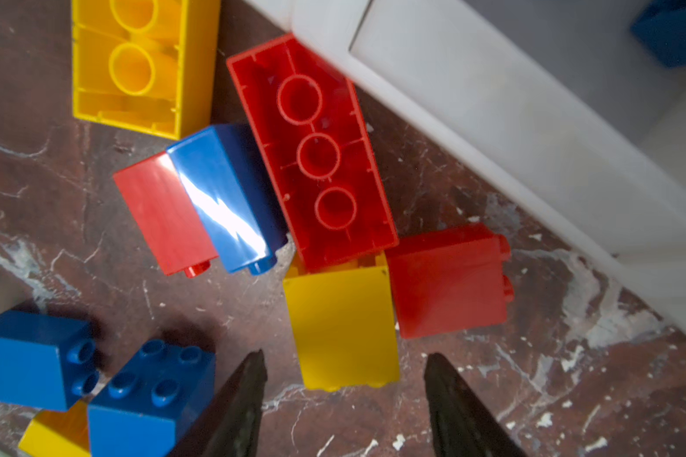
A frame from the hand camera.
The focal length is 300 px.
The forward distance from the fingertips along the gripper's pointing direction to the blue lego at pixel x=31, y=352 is 2 centimetres.
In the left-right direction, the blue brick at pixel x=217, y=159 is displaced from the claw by 3 centimetres to the left.
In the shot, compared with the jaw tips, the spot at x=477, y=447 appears lower.
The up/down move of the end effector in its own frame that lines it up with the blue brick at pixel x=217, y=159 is 6 centimetres up.
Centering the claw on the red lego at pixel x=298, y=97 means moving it 1 centimetre to the left and 7 centimetres up.
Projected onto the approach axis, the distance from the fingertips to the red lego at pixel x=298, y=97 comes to 3 centimetres.
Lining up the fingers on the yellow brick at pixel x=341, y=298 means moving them 0 centimetres to the right and 2 centimetres up.
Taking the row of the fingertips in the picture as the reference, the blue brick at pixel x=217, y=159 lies above it.
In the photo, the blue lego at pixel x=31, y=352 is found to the left of the gripper.
